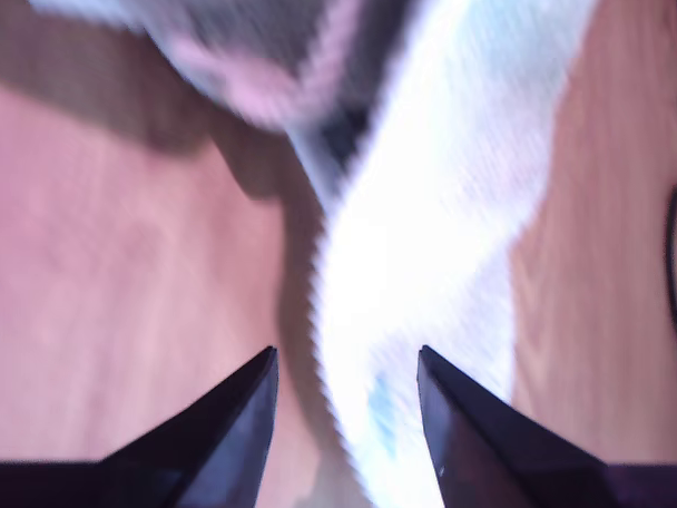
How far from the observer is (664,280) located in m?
0.319

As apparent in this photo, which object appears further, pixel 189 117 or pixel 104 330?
pixel 189 117

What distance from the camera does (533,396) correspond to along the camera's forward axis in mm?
235

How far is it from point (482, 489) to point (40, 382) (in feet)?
0.367

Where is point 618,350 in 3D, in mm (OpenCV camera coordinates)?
(155, 53, 279)

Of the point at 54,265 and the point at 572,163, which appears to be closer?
the point at 54,265

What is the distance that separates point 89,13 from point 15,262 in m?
0.078

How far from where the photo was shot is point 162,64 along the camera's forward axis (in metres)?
0.166

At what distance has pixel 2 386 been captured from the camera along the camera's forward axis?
5.02 inches

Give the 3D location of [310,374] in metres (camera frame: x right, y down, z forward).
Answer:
(-0.010, 0.042, 0.174)

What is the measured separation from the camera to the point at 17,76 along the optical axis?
0.142m

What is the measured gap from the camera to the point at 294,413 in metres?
0.169

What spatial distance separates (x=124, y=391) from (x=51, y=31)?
0.107 meters

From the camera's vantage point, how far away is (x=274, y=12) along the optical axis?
0.180 metres

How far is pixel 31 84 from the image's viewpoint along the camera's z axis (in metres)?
0.144

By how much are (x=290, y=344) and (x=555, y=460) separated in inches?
4.19

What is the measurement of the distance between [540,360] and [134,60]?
21.3 centimetres

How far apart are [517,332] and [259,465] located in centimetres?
16.0

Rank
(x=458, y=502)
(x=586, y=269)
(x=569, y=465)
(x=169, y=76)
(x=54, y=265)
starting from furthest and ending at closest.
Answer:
(x=586, y=269)
(x=169, y=76)
(x=54, y=265)
(x=458, y=502)
(x=569, y=465)

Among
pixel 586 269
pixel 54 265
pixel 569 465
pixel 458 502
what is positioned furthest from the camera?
pixel 586 269

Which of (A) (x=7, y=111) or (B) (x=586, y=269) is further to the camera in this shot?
(B) (x=586, y=269)

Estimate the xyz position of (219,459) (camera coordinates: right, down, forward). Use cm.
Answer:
(-2.0, 3.5, 8.7)

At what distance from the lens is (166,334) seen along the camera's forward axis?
15.1cm
